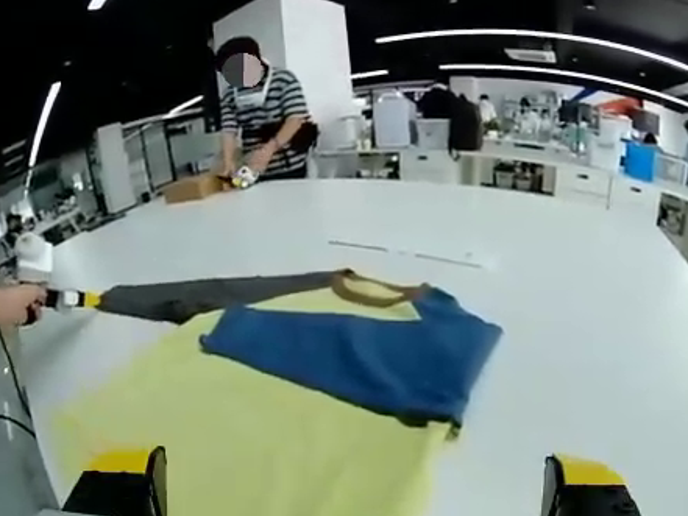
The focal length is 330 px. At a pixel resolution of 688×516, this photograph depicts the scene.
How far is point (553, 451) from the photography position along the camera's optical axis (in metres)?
0.179

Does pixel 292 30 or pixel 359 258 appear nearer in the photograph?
pixel 359 258

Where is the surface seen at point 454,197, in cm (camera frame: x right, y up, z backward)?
(31.0, 17.8, -89.2)

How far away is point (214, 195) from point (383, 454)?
136.8 centimetres

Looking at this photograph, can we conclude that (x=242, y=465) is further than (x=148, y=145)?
No

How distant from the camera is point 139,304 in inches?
18.90

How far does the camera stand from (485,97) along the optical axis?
16.392 feet

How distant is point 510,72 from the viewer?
179.98 inches

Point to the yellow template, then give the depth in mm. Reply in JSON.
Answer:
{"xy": [273, 474], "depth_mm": 196}

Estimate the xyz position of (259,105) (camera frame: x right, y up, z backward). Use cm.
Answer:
(-40.5, 75.4, -145.7)

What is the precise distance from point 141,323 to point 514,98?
6073 mm

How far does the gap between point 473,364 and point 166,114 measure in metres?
6.535

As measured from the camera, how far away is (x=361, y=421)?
242mm

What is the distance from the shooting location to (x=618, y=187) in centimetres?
163.4

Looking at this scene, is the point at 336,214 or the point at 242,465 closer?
the point at 242,465

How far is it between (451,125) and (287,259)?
2.072 metres

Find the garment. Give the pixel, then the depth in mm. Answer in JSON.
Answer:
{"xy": [344, 349], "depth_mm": 320}

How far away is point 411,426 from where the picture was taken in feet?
0.757

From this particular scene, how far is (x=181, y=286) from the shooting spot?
524 mm
